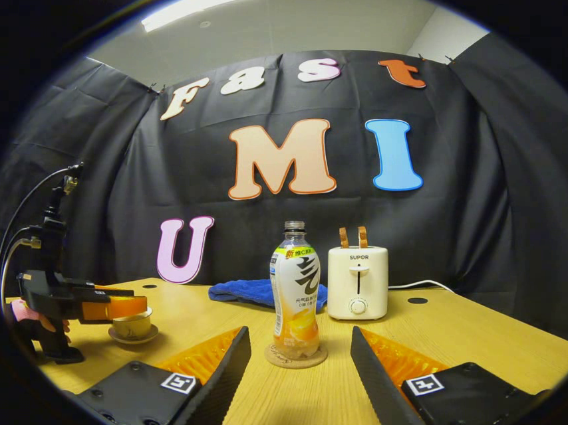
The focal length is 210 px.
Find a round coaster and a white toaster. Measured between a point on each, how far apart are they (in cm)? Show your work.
Round coaster: pixel (275, 357), depth ≈ 26.6 cm
White toaster: pixel (358, 265), depth ≈ 41.0 cm
Gap in the image plane ≈ 20.0 cm
Depth gap = 41.0 - 26.6 = 14.4 cm
Distance = √(gap in the image plane² + depth gap²) = √(20.0² + 14.4²) = 24.6 cm
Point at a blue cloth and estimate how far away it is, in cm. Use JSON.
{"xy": [245, 291], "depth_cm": 53.6}
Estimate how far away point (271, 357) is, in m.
0.267
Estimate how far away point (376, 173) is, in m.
0.651
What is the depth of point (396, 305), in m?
0.505
